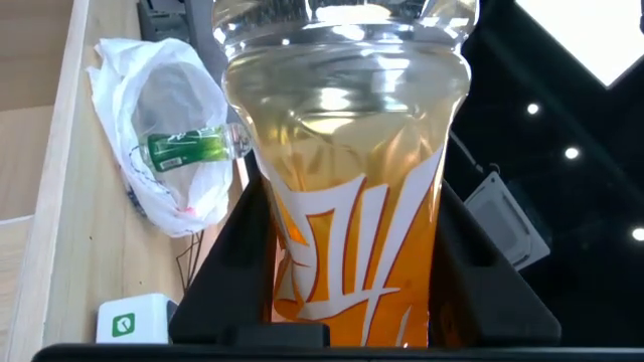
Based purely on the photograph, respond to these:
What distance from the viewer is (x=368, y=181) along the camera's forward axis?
78 millimetres

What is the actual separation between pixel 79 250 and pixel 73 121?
142mm

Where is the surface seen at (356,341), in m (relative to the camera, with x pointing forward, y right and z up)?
(0.092, 0.010, -0.045)

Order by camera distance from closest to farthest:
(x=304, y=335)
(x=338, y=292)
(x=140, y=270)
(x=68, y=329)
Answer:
(x=304, y=335), (x=338, y=292), (x=68, y=329), (x=140, y=270)

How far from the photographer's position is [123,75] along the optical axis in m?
0.458

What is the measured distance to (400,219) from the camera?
82 mm

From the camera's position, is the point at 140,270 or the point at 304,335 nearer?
the point at 304,335

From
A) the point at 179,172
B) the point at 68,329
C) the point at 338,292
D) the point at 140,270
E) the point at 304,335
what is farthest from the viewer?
the point at 179,172

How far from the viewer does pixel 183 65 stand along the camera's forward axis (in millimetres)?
562

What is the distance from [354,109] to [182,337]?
59 millimetres

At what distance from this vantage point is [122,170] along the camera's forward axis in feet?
1.479

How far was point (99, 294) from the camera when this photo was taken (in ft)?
1.066

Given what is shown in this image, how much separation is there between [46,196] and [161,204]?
20.0 cm

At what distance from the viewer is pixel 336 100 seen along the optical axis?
0.075 m

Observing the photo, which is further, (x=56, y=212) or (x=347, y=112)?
(x=56, y=212)

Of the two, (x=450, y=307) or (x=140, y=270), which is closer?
(x=450, y=307)

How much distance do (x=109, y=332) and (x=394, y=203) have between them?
31.7cm

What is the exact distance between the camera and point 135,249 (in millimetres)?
454

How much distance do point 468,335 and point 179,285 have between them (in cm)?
68.2

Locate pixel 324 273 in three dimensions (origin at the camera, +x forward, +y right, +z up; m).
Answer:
(0.085, 0.001, -0.024)

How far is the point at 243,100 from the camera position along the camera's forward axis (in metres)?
0.081

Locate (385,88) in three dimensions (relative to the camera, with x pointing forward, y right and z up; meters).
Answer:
(0.074, 0.015, 0.021)

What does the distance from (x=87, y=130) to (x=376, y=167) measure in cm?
41.4
